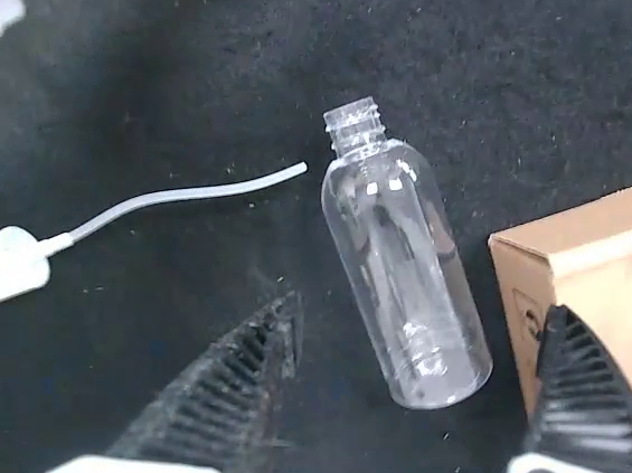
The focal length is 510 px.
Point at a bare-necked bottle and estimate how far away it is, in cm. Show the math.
Pixel: (403, 286)
Opposite edges: (348, 104), (448, 405)
Span in pixels = sqrt((448 - 348)^2 + (405 - 104)^2) = 317 px
Physical span: about 11.7 cm
Depth = focal length * physical span / span in pixels = 510 * 11.7 / 317 = 18.8 cm
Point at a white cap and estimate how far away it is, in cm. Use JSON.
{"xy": [20, 262], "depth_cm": 19.2}
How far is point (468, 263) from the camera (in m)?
0.22
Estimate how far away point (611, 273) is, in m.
0.23
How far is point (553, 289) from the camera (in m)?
0.17
